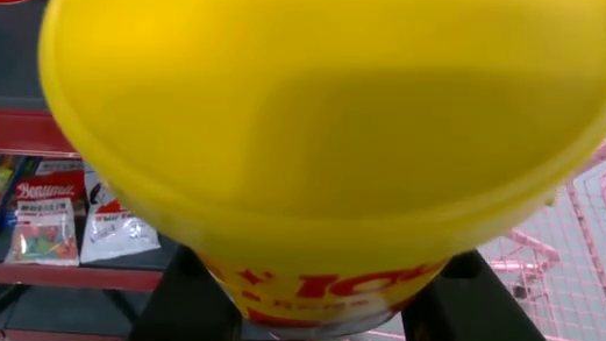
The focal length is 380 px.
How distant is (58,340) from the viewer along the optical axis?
38.16 inches

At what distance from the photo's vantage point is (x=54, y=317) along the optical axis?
3.175 ft

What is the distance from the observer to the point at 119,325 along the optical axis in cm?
97.5

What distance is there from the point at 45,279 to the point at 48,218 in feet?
0.382

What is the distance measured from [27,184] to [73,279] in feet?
0.650

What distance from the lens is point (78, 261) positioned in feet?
2.131

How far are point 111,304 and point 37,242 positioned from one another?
420 millimetres

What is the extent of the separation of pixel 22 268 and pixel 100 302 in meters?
0.401

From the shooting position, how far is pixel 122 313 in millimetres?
986

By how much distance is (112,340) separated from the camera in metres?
0.972

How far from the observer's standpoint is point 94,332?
3.158ft

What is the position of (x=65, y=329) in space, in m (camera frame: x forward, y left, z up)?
(0.958, 0.623, -0.419)

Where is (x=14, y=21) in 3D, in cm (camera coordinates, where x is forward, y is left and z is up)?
(35.9, 28.2, 14.6)

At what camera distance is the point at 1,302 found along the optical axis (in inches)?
37.91
